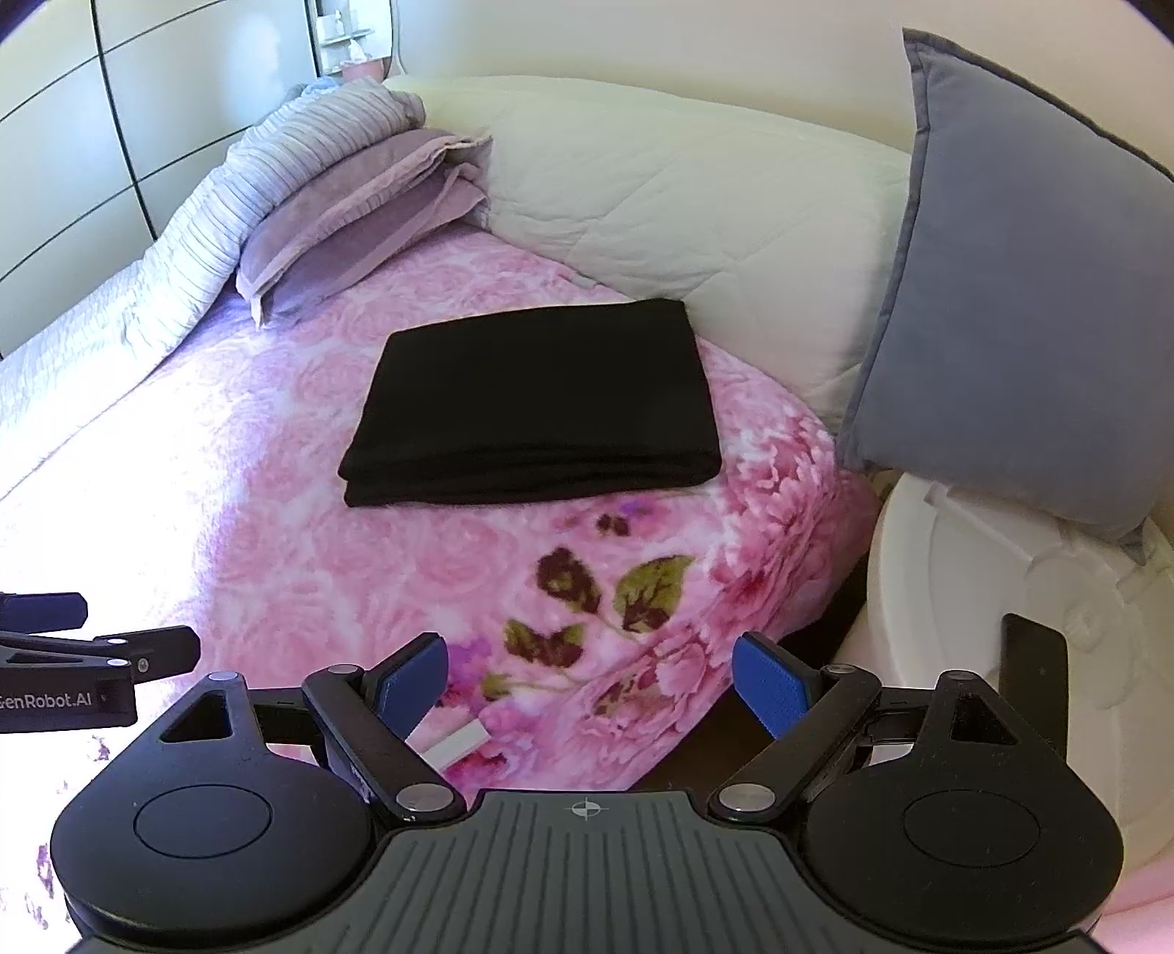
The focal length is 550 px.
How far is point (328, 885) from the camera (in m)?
0.040
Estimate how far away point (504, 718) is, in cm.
39.6
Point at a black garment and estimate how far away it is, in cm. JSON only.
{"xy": [544, 404], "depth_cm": 52.4}
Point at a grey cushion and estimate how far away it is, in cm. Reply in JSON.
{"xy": [1013, 316], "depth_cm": 34.4}
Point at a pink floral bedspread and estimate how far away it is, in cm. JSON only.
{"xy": [294, 470], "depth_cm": 55.3}
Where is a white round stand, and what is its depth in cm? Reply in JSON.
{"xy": [976, 602], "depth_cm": 38.8}
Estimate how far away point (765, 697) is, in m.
0.104
